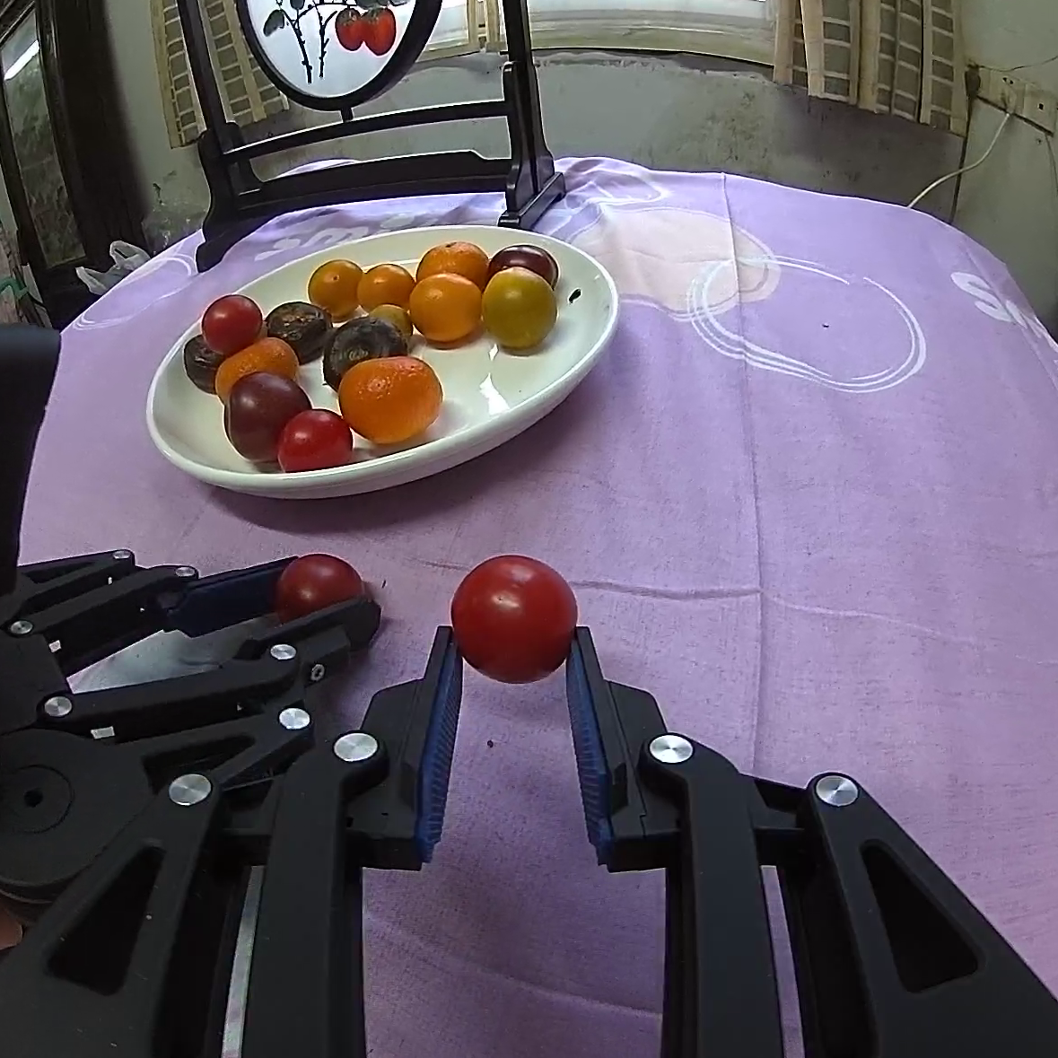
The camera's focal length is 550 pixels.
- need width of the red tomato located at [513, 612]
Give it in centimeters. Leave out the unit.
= 2.6
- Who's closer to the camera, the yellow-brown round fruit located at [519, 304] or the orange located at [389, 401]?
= orange
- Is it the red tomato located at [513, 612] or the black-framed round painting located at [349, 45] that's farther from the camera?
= black-framed round painting
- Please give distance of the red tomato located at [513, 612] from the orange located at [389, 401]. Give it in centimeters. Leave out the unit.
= 12.6
